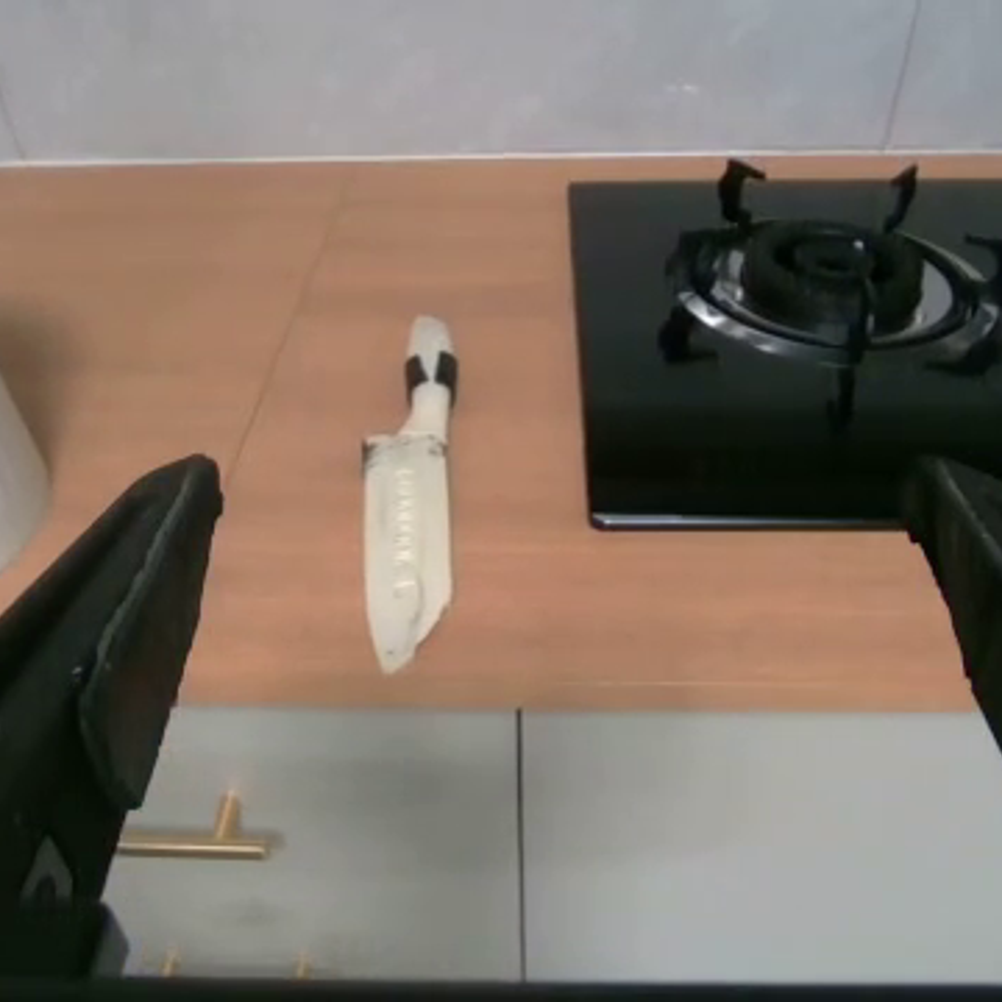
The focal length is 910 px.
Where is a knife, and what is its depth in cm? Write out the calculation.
Position in the image: (407, 558)
Edge pixels: (364, 494), (445, 496)
Apparent span = sqrt((445 - 364)**2 + (496 - 494)**2) = 81 px
Physical span ~ 4.2 cm
Depth = focal length * physical span / apparent span = 910 * 4.2 / 81 = 47.2 cm
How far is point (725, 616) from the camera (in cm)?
42.0
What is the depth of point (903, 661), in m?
0.40
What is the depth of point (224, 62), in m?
0.77
